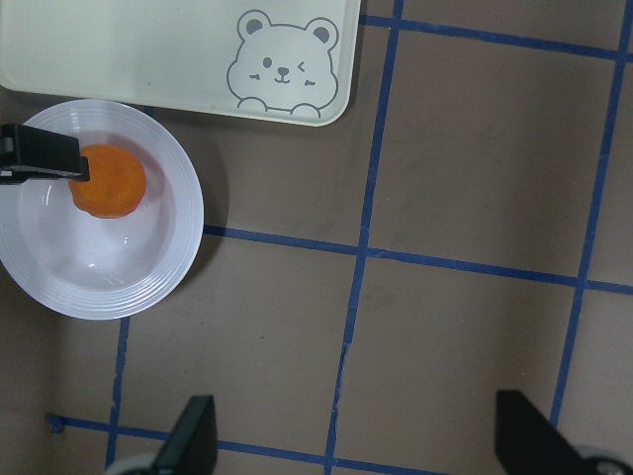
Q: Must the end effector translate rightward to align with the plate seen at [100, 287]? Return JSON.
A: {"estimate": false}
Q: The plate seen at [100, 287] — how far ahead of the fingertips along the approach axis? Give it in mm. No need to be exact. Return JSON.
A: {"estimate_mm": 325}
